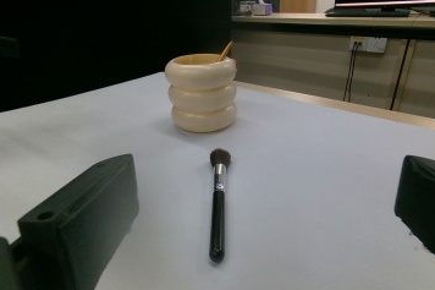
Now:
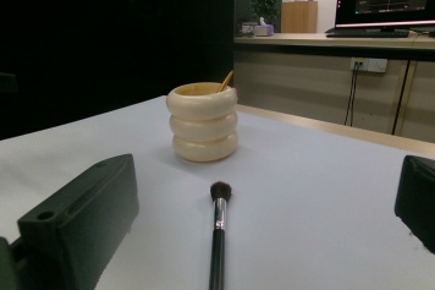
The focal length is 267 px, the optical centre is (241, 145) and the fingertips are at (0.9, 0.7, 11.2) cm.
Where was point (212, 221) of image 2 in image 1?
[212, 184]
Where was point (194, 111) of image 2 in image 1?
[193, 81]
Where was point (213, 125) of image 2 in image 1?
[211, 95]
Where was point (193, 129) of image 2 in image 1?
[192, 99]
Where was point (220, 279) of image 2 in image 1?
[221, 236]
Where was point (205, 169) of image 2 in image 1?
[205, 139]
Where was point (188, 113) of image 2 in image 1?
[187, 82]
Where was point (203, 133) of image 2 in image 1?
[202, 104]
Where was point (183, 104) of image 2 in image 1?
[182, 74]
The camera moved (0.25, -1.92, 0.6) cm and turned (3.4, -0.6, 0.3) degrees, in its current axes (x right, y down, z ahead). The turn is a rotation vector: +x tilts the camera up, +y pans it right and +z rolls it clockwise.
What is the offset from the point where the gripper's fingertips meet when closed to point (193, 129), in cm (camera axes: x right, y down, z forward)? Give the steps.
Match in image 1: (192, 99)
Lens distortion: small, but the point shifts too little to triangulate reliably
Estimated depth ≈ 36.2 cm
Right of the camera = (x − centre x) × depth / focal length = (193 − 241) × 36.2 / 267 = -6.5 cm
Down from the camera = (y − centre y) × depth / focal length = (129 − 145) × 36.2 / 267 = -2.2 cm
Offset = (right, down, depth) − fingertips = (-6.5, -2.2, 36.2) − (0.9, 0.7, 11.2) = (-7.4, -2.9, 25.0) cm
Would closing now pinch that exact spot? no
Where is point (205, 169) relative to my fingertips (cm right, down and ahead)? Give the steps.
Match in image 1: (205, 139)
Lens distortion: small
With the camera's turn undone = (205, 139) rotated by (-3.4, 0.6, -0.3) degrees = (208, 155)
Parallax in y = 155 − 169 = -14 px
Pixels from centre = 155 − 145 = 10 px
Depth = (focal length × move down − pixels from centre × move ahead) / parallax = (267 × (-1.92) − 10 × 0.6) / (-14) = (-512.64 − 6) / (-14) = -518.64 / (-14) = 37.0 cm
Right of the camera = (x − centre x) × depth / focal length = (205 − 241) × 37.0 / 267 = -5.0 cm
Down from the camera = (y − centre y) × depth / focal length = (169 − 145) × 37.0 / 267 = 3.3 cm
Offset = (right, down, depth) − fingertips = (-5.0, 3.3, 37.0) − (0.9, 0.7, 11.2) = (-5.9, 2.6, 25.8) cm
Would closing now pinch that exact spot? no
